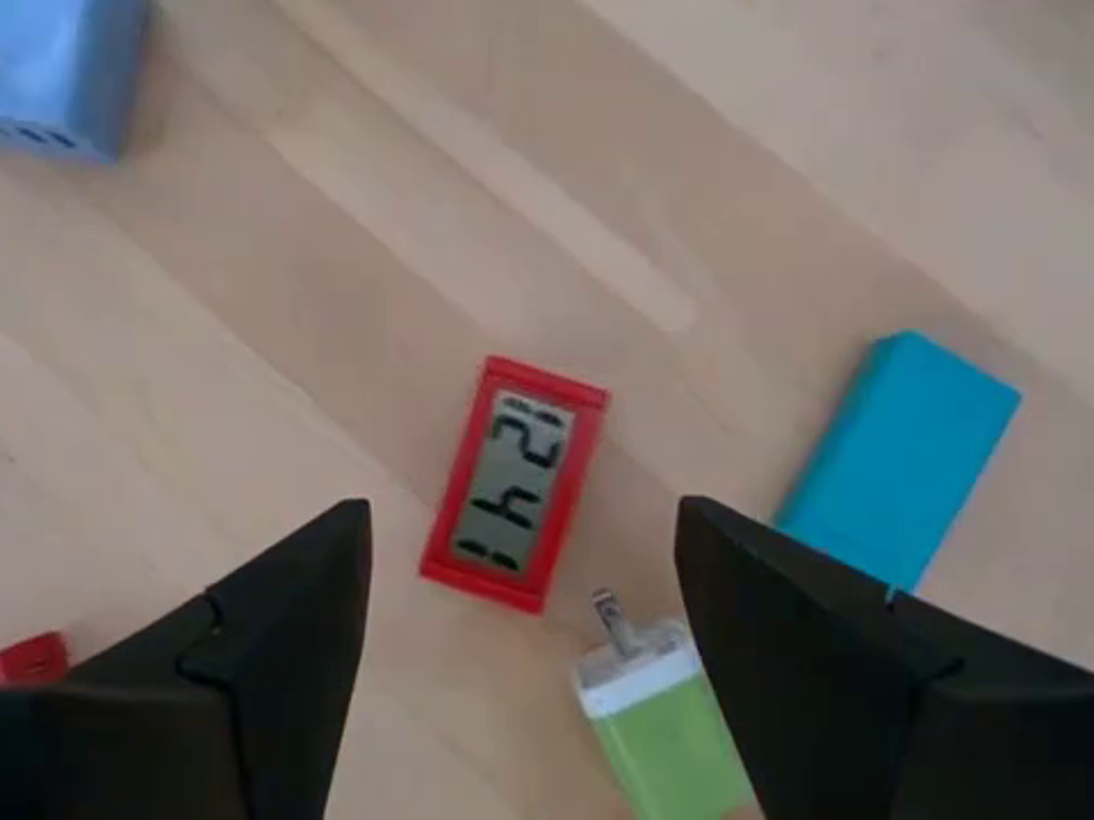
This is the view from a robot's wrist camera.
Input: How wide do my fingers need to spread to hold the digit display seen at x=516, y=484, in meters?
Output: Somewhere near 0.034 m.
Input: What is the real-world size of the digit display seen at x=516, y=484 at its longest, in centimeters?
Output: 6.2 cm, roughly.
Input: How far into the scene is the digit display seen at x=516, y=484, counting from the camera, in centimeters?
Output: 19.7 cm, roughly.
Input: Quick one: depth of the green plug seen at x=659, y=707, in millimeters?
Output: That's 171 mm.
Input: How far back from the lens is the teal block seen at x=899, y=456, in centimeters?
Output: Roughly 18.8 cm.
